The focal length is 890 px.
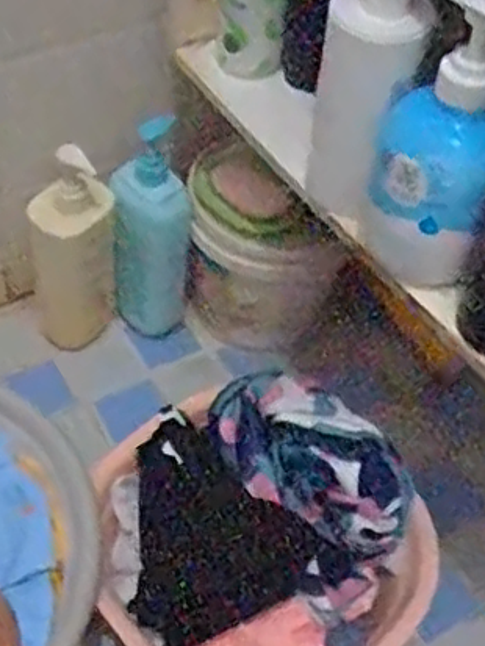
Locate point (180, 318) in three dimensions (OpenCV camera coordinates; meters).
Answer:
(-0.071, -0.005, 1.018)

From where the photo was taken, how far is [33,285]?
1.001 meters

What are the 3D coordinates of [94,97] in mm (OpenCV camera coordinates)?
(-141, -214, 839)

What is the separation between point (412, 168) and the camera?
568mm

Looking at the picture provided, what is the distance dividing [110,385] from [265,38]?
17.87 inches

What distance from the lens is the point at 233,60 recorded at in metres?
0.801

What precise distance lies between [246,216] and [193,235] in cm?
6.6

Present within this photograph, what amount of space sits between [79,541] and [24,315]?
330 millimetres

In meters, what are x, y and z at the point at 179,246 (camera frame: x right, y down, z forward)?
(-0.070, -0.083, 0.971)

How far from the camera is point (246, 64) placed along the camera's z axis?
31.49 inches

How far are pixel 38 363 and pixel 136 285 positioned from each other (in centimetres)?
15.6

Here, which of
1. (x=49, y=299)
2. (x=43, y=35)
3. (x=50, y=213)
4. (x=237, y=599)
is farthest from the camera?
(x=49, y=299)

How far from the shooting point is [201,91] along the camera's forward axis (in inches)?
32.93

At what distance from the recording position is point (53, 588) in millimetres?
763

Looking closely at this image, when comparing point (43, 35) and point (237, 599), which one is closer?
point (237, 599)

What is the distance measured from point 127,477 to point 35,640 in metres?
0.156

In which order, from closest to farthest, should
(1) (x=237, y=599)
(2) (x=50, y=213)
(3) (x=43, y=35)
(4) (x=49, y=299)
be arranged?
(1) (x=237, y=599) → (3) (x=43, y=35) → (2) (x=50, y=213) → (4) (x=49, y=299)

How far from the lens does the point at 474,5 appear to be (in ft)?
1.701

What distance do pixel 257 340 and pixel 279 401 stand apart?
25.2 cm

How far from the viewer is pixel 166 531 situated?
74.1 cm

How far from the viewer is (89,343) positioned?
103.4 cm

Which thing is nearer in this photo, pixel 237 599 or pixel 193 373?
pixel 237 599

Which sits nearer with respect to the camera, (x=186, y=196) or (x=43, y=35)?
(x=43, y=35)
